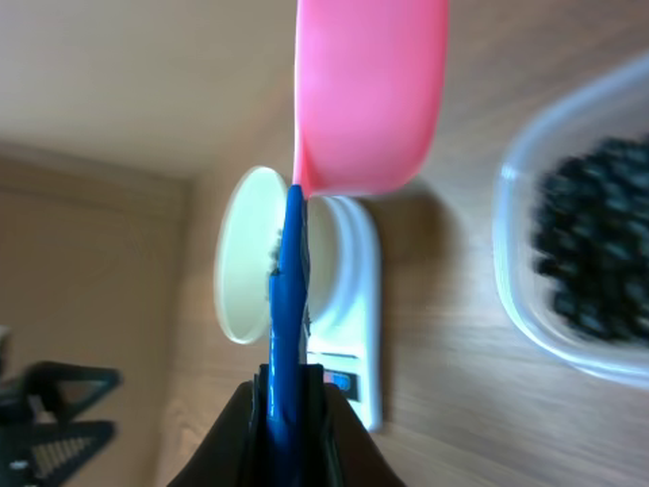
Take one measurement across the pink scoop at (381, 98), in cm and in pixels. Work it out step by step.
Real size ≈ 3.7 cm
Edges: (295, 97), (439, 99)
Apparent size = √((439 − 295)² + (99 − 97)²) = 144 px
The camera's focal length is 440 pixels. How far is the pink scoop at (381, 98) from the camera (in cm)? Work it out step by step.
Distance = focal length × real size / apparent size = 440 × 3.7 / 144 = 11.3 cm
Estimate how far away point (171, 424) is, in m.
1.01
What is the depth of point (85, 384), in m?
0.42
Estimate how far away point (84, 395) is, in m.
0.42
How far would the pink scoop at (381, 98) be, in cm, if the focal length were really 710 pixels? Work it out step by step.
Distance = focal length × real size / apparent size = 710 × 3.7 / 144 = 18.2 cm
